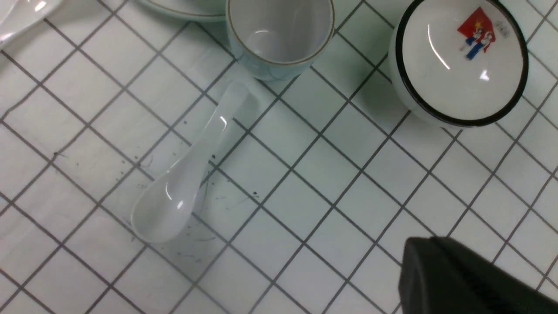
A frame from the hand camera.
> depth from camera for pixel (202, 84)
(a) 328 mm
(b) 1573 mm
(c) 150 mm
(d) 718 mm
(a)
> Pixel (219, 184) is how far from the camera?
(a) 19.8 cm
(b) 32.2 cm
(b)
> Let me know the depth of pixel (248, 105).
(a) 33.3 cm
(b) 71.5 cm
(a)
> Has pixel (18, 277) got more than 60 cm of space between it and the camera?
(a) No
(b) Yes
(a)
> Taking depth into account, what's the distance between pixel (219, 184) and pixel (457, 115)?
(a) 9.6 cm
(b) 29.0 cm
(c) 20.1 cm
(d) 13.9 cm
(c)
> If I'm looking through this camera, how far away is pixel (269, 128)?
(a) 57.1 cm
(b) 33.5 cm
(b)
